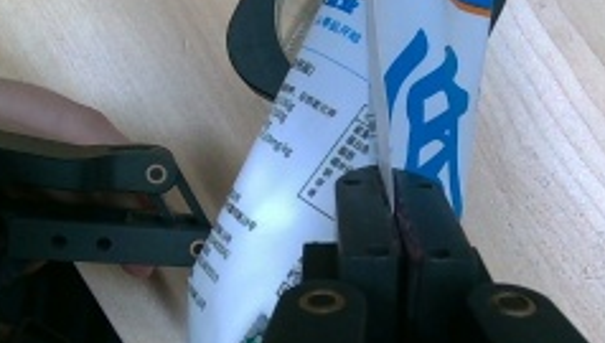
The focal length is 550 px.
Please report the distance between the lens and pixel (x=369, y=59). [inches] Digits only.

4.1

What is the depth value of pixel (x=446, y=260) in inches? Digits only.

3.0

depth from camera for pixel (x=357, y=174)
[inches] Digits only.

4.1

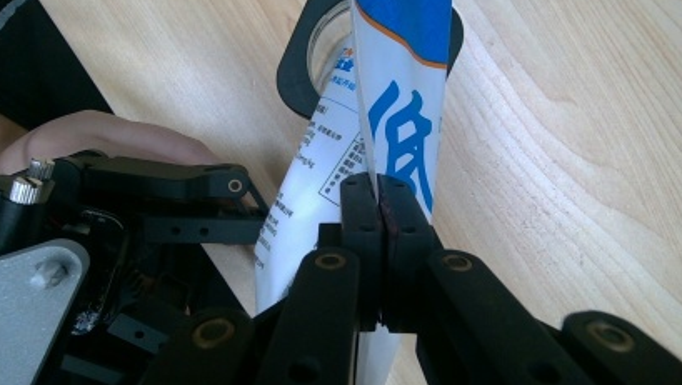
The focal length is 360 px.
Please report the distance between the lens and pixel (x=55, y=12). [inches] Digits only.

10.1

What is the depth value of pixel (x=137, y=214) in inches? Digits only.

5.2

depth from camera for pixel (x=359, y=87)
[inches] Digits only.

4.1

